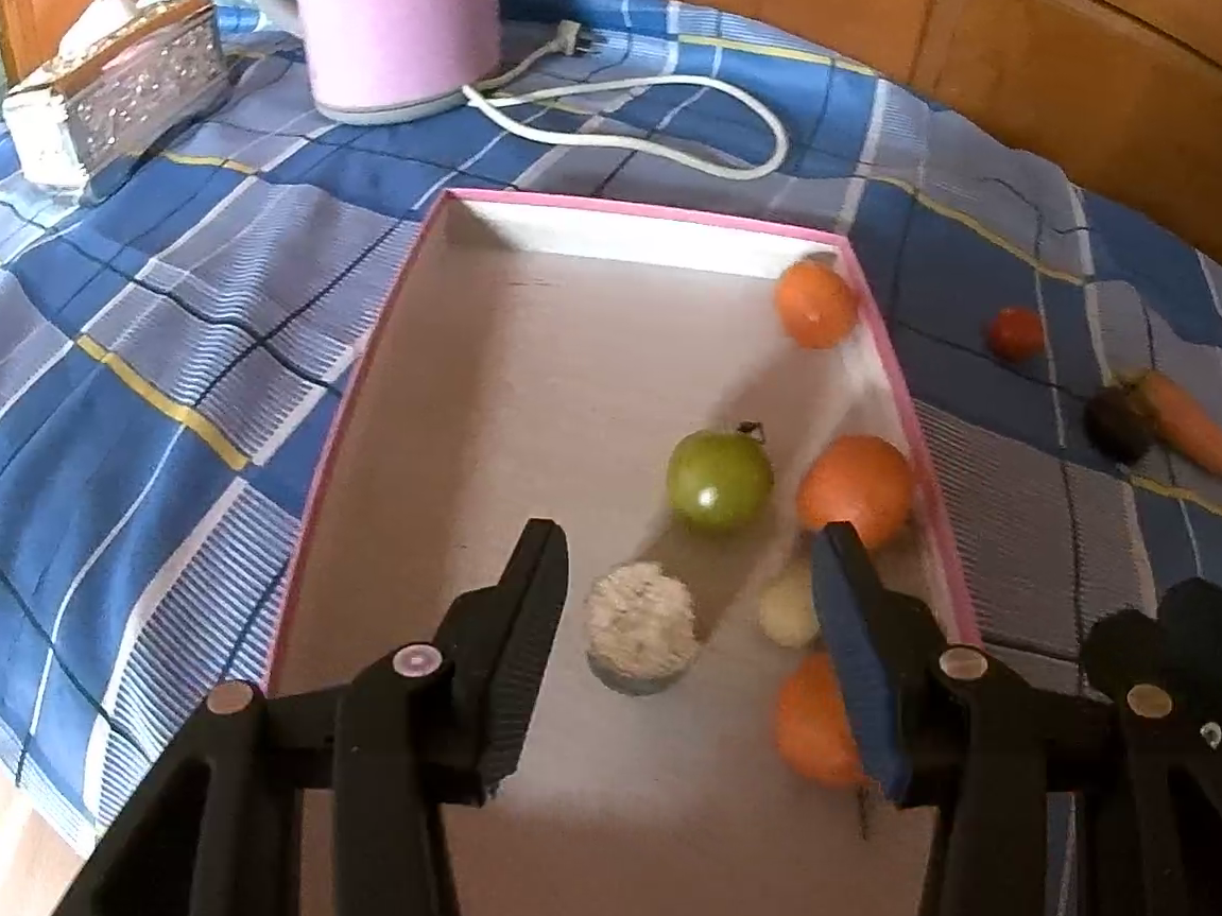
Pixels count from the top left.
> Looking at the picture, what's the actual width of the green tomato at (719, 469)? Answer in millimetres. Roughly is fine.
Roughly 32 mm.
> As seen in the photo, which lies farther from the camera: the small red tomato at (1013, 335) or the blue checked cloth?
The small red tomato.
